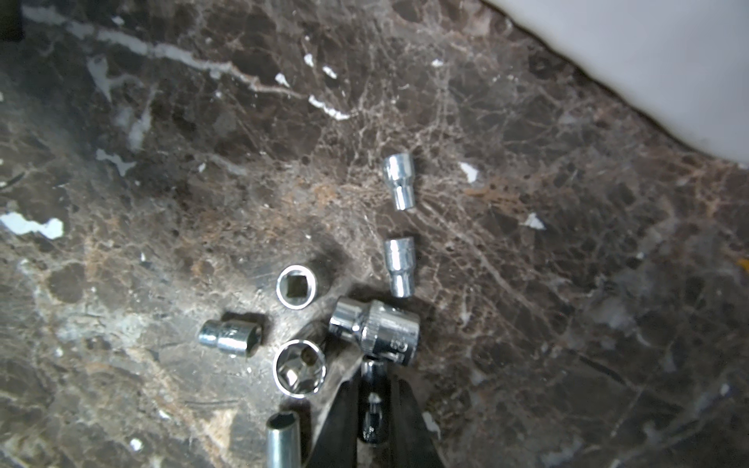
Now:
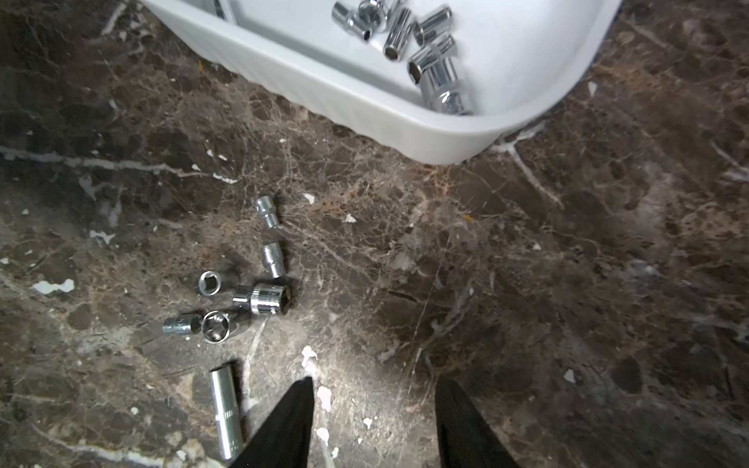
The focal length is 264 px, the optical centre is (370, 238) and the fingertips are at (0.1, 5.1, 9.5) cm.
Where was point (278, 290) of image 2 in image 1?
[412, 326]
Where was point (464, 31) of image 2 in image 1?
out of view
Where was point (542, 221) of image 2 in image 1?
out of view
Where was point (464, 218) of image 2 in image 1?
[738, 264]
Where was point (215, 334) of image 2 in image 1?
[290, 372]
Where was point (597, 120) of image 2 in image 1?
out of view
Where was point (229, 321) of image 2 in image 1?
[318, 356]
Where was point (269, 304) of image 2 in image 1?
[395, 346]
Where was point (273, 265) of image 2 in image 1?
[401, 275]
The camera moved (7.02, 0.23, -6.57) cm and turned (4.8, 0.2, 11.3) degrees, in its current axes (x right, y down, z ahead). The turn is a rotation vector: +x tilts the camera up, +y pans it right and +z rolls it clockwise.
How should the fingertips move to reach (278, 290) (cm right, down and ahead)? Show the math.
Match in image 1: (412, 326)
Lens distortion: small
With the camera's turn undone = (412, 326) rotated by (-4.8, -0.2, -11.3) degrees = (431, 341)
Disparity in x = 431 - 278 = 153 px
Pixels from centre = 431 - 370 = 61 px
Depth = (focal length * move right - pixels from centre * move ahead) / disparity = (264 * 7.02 - 61 * (-6.57)) / 153 = (1853.28 - (-400.77)) / 153 = 2254.05 / 153 = 14.7 cm
Right of the camera: about -5.2 cm
Down from the camera: about 2.7 cm
From the fingertips = (right, down, depth) - fingertips = (-5.2, 2.7, 14.7) - (0.1, 5.1, 9.5) = (-5.3, -2.4, 5.2) cm
Between the fingers? no
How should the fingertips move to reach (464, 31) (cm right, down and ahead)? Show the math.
Match in image 1: out of view, so can't triangulate
Depth by eye: about 16.0 cm
Right of the camera: about 5.7 cm
Down from the camera: about -11.8 cm
From the fingertips = (right, down, depth) - fingertips = (5.7, -11.8, 16.0) - (0.1, 5.1, 9.5) = (5.6, -16.9, 6.5) cm
Between the fingers? no
